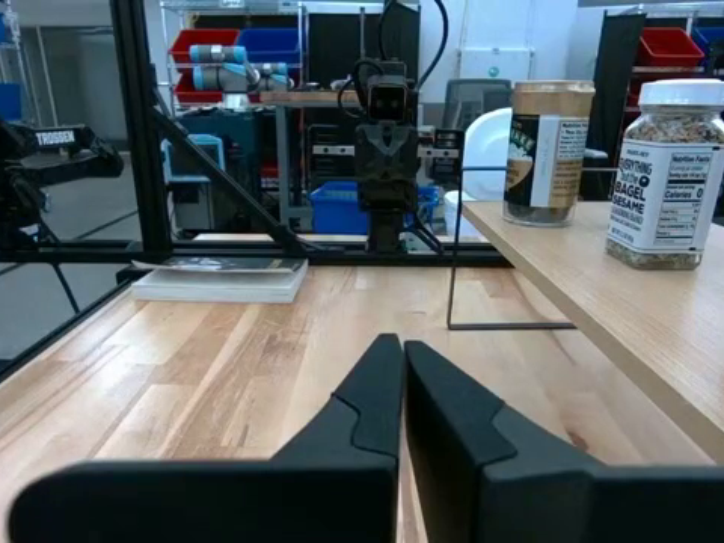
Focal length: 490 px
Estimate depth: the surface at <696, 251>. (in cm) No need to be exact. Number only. 29
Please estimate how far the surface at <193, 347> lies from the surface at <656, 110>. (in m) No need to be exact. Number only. 0.45
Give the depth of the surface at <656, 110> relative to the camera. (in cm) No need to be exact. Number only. 28
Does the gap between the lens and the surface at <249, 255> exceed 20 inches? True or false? True
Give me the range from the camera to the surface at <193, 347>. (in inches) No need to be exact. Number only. 20
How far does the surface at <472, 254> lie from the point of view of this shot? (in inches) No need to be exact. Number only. 30
